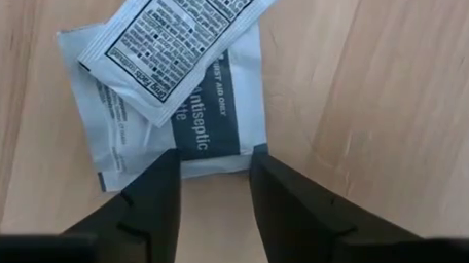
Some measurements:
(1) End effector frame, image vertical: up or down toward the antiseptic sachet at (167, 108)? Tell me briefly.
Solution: Up from the camera's view.
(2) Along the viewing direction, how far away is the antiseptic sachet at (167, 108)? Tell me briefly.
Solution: Roughly 4 inches.
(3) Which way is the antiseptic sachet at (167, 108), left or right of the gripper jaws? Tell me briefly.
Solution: Left, as far as I can tell.
